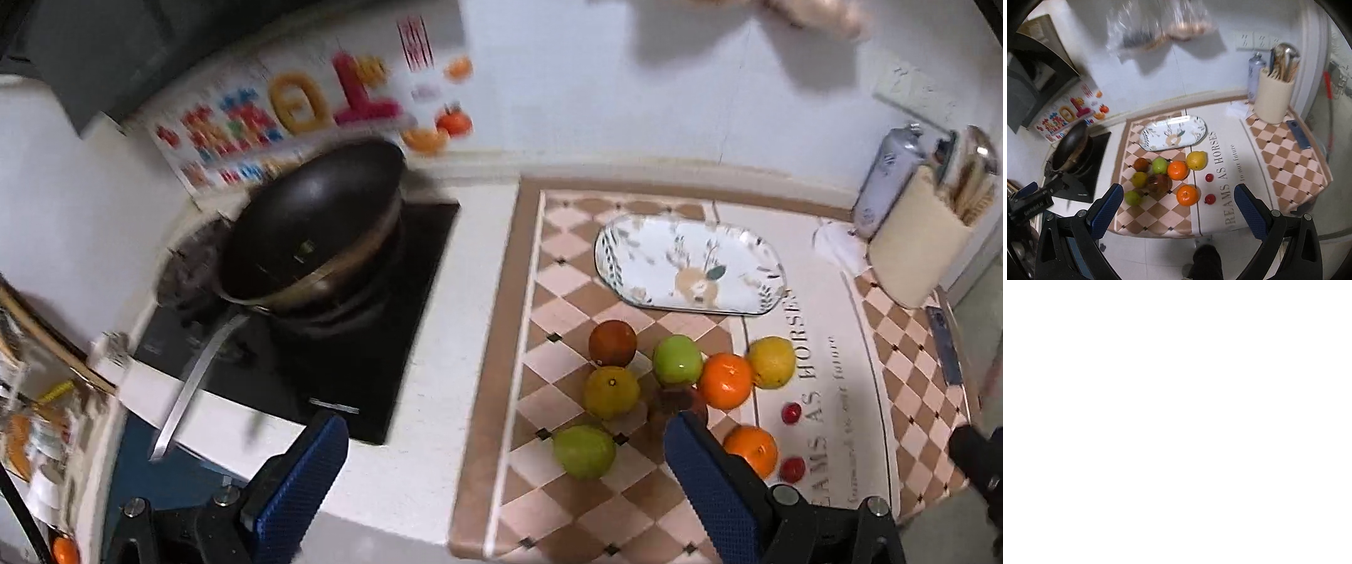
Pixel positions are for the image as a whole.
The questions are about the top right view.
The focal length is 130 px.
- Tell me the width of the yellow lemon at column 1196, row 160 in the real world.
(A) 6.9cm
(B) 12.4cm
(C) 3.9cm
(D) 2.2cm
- (A)
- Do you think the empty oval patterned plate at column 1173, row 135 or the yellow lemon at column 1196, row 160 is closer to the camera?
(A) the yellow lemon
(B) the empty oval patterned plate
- (A)
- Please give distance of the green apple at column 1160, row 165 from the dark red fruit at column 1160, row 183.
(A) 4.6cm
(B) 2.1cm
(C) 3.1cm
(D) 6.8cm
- (D)
